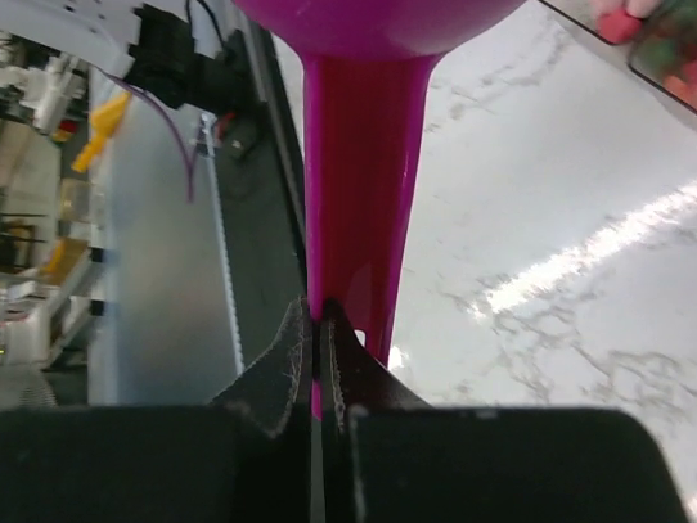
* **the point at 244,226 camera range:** 58 cm.
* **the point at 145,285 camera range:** 76 cm.
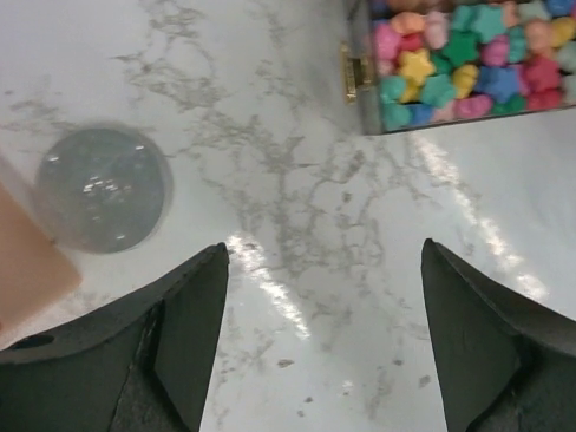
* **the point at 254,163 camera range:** 32 cm.
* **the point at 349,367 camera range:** 34 cm.
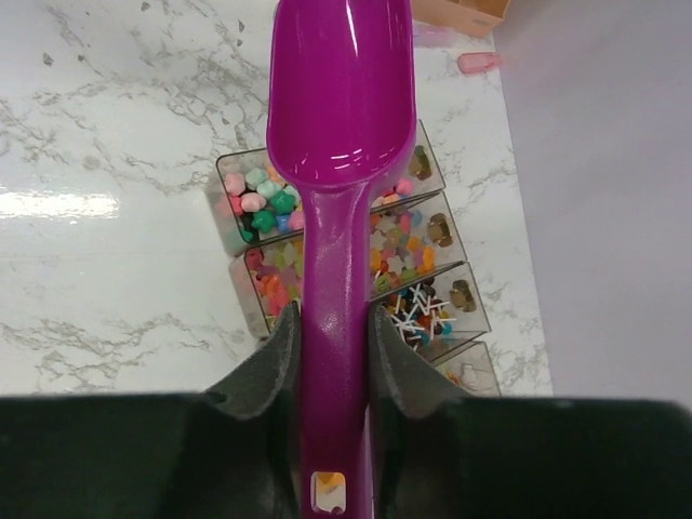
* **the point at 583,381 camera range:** 54 cm.
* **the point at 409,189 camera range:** 47 cm.
